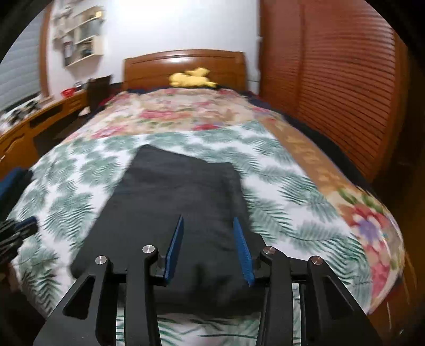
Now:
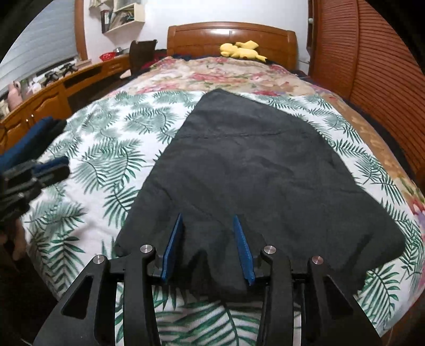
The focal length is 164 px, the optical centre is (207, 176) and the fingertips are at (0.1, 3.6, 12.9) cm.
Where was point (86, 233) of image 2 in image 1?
[61, 270]
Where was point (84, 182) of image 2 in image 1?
[53, 233]
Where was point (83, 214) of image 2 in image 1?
[57, 258]
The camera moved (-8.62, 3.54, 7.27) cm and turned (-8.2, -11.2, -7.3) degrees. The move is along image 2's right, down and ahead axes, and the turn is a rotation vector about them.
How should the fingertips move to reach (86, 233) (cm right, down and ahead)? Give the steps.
In image 1: (61, 270)
Lens distortion: too large to triangulate
Depth by eye ~ 16.0 cm
Right of the camera ~ -15.7 cm
Down from the camera ~ 7.3 cm
Offset = (right, down, depth) - fingertips = (-15.7, 7.3, 16.0) - (0.1, 3.6, 12.9) = (-15.8, 3.7, 3.1) cm
Between the fingers? no
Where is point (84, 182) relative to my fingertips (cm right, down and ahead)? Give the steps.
In image 1: (53, 233)
Lens distortion: too large to triangulate
Depth by eye ~ 22.6 cm
Right of the camera ~ -21.6 cm
Down from the camera ~ 1.0 cm
Offset = (right, down, depth) - fingertips = (-21.6, 1.0, 22.6) - (0.1, 3.6, 12.9) = (-21.7, -2.6, 9.7) cm
Between the fingers? no
